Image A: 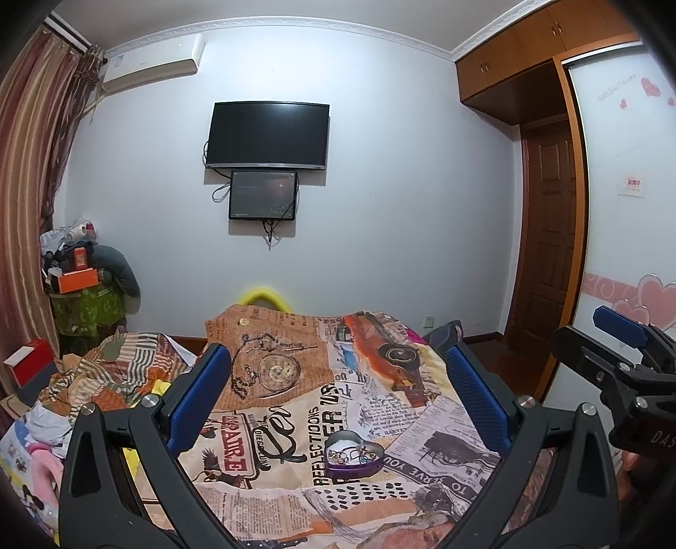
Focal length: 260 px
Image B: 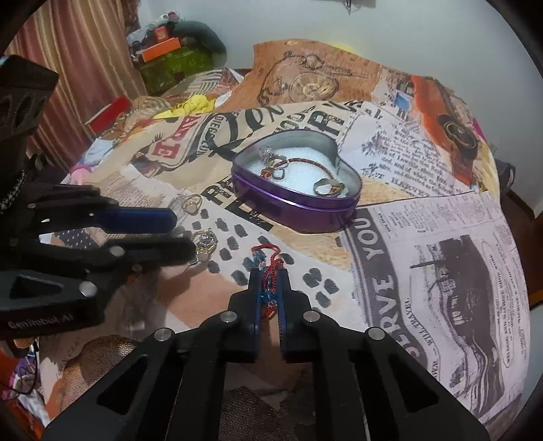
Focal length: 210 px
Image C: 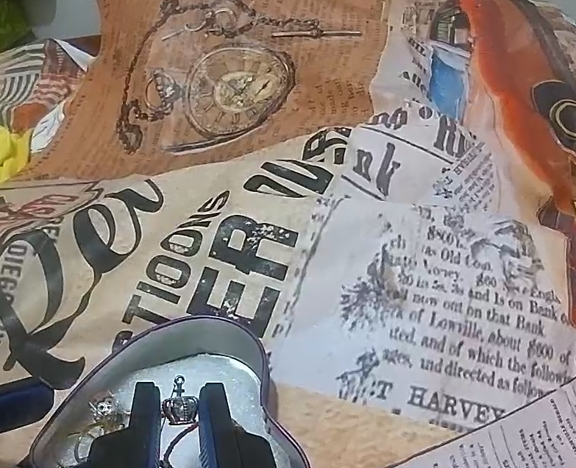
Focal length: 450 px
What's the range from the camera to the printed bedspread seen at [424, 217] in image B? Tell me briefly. Its depth is about 15 cm.
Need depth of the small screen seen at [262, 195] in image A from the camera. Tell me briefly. I'd say 141 cm.
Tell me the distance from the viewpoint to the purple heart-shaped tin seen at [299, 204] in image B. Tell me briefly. The camera is 14 cm from the purple heart-shaped tin seen at [299, 204] in image B.
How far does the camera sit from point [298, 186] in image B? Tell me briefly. It's about 16 cm away.
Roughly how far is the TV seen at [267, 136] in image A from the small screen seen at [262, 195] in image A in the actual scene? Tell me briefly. 36 cm
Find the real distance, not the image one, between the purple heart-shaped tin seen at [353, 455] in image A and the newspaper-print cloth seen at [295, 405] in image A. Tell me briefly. I'd say 21 cm.
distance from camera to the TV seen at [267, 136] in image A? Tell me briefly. The depth is 135 cm.
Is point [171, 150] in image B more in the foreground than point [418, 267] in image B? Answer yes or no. No
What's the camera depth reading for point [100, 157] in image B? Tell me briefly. Roughly 58 cm.
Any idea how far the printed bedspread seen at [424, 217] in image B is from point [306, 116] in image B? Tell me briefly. My estimate is 18 cm.
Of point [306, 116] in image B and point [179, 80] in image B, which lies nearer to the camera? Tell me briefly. Point [306, 116] in image B, it seems.
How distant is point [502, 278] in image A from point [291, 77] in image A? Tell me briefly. roughly 232 cm
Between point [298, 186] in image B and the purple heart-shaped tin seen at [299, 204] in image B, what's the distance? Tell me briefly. About 2 cm.
